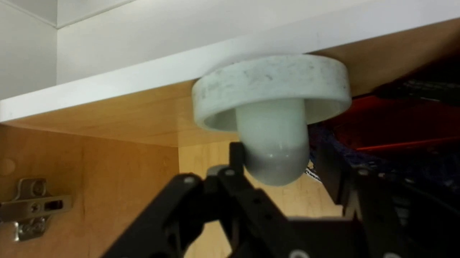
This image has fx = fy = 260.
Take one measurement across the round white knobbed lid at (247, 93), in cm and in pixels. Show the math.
Real size ≈ 8.9 cm
Edges: (192, 99), (349, 84)
Size in pixels = √((349 − 192)² + (99 − 84)²) = 158 px
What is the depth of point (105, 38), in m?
0.605
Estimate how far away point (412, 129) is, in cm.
25.8
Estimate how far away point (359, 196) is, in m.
0.098
